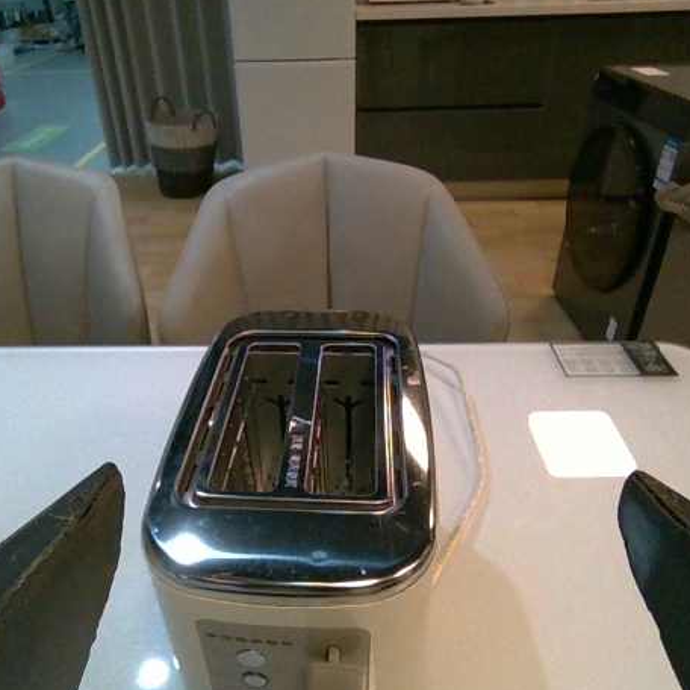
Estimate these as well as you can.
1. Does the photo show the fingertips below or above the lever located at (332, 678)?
above
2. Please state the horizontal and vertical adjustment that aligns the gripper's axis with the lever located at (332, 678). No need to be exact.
0.00m to the left / 0.21m down
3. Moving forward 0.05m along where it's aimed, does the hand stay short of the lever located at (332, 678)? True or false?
true
